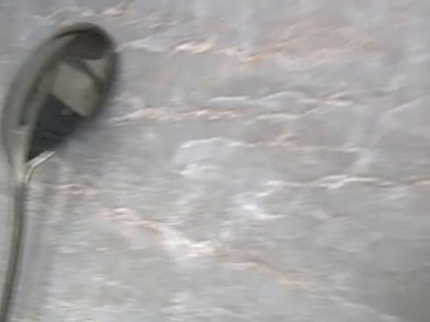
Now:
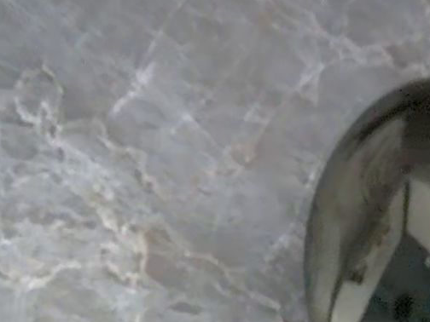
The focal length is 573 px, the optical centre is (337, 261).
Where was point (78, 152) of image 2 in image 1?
out of view
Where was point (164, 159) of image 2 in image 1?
out of view
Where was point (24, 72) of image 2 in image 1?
out of view
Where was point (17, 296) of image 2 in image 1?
out of view
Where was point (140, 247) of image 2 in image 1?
out of view
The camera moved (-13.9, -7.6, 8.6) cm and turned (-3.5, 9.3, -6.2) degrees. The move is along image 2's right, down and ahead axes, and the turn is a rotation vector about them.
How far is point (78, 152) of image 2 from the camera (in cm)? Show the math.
Match in image 1: out of view, so can't triangulate
Depth ≈ 11.4 cm
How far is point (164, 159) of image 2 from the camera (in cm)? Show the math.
Match in image 1: out of view, so can't triangulate
Depth ≈ 11.1 cm
